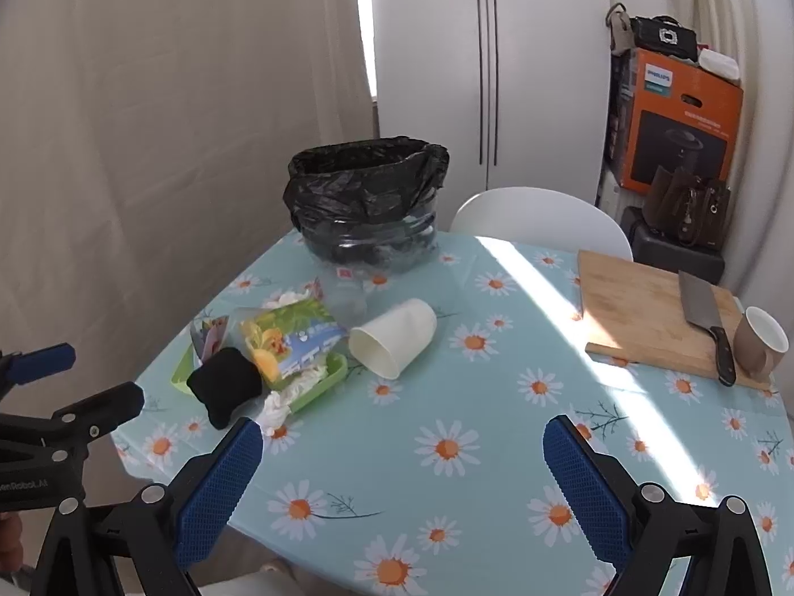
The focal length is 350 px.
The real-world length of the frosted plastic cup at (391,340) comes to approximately 104 millimetres.
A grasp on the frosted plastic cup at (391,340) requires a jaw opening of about 62 millimetres.
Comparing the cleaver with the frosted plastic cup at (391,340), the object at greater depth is the cleaver.
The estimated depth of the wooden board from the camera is 422 millimetres.
